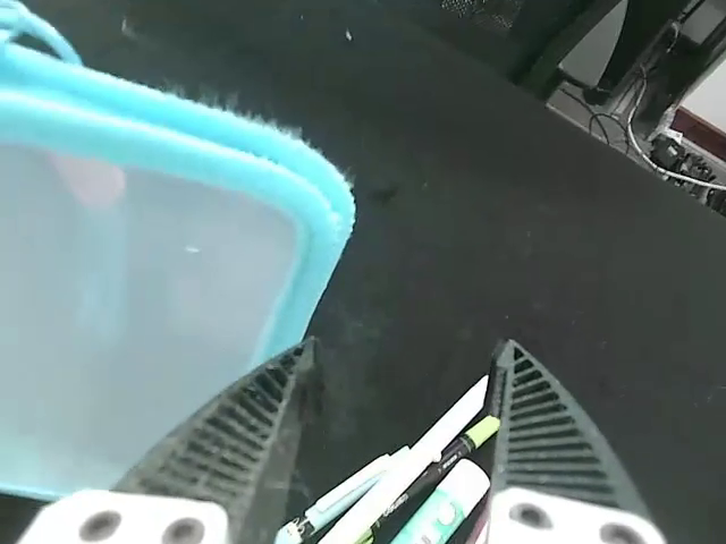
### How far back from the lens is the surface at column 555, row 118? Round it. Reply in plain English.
The range from the camera to the surface at column 555, row 118 is 41 centimetres.

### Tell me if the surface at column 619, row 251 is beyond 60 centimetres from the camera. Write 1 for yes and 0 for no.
0

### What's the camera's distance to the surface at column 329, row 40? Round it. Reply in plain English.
The estimated depth of the surface at column 329, row 40 from the camera is 40 centimetres.

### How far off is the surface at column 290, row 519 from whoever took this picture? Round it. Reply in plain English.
The distance from the camera to the surface at column 290, row 519 is 26 centimetres.

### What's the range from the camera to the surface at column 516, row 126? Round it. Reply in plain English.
The image puts the surface at column 516, row 126 at a depth of 40 centimetres.

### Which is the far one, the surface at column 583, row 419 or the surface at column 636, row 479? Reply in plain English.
Ranking the surface at column 583, row 419 and the surface at column 636, row 479 by depth, the farther comes out as the surface at column 636, row 479.

